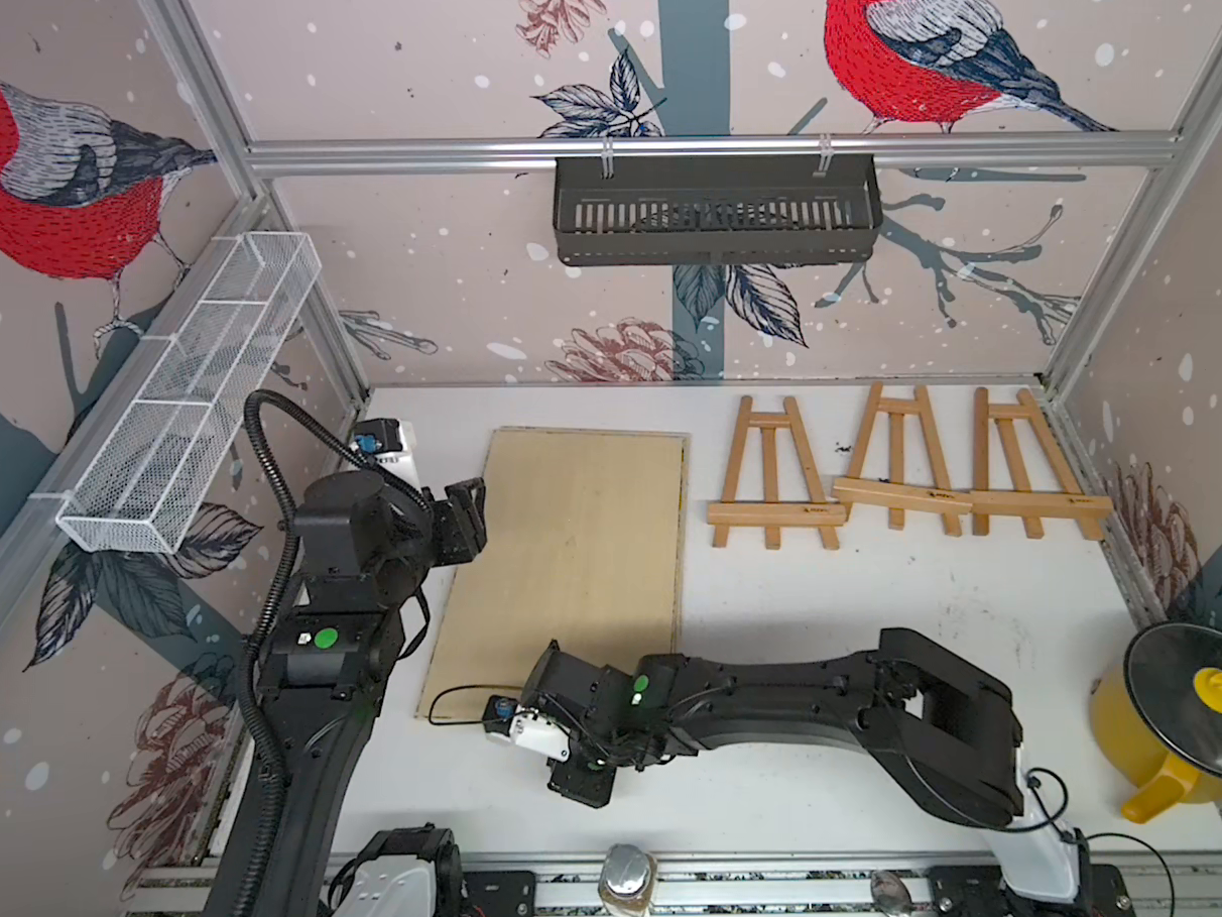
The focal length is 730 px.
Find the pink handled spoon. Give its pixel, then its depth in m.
(891, 891), 0.769 m
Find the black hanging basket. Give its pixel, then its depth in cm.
(605, 217), 95.3 cm
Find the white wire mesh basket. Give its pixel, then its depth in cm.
(134, 493), 70.7 cm
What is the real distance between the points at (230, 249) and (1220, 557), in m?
1.252
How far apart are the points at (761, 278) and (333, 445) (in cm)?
72.9
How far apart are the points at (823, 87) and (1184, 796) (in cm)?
87.2
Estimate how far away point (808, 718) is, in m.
0.527
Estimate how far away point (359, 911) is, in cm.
56.0
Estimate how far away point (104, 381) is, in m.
0.732
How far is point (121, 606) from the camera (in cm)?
76.2
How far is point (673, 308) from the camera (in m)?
1.164
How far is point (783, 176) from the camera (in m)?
0.948
